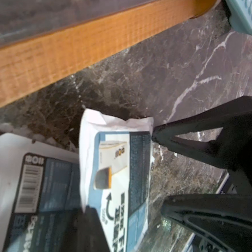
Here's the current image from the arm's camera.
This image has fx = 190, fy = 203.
> In three-dimensional space, how far apart are the spot at <174, 77> and the blue-grey pouch near <116, 175>?
(A) 4.9 inches
(B) 2.6 inches
A
> In three-dimensional space, how far apart are the spot at <166, 99> and the spot at <29, 11>?
(A) 11.8 inches
(B) 6.0 inches
B
> In three-dimensional space, how far apart are the spot at <84, 5> and the spot at <162, 155>?
(A) 2.0 inches
(B) 2.9 inches
(C) 6.3 inches
(D) 4.3 inches
C
> In three-dimensional space, how far apart are the spot at <139, 34> and the spot at <77, 222>?
(A) 4.1 inches
(B) 8.2 inches
A
> Is the camera more than 3 inches away from the blue-grey pouch near <116, 175>?
(A) Yes
(B) No
A
> The spot at <166, 99>: less than 4 inches from camera?
(A) Yes
(B) No
B
> Does the spot at <77, 222> lie farther from the camera than the spot at <174, 77>?
(A) Yes
(B) No
B
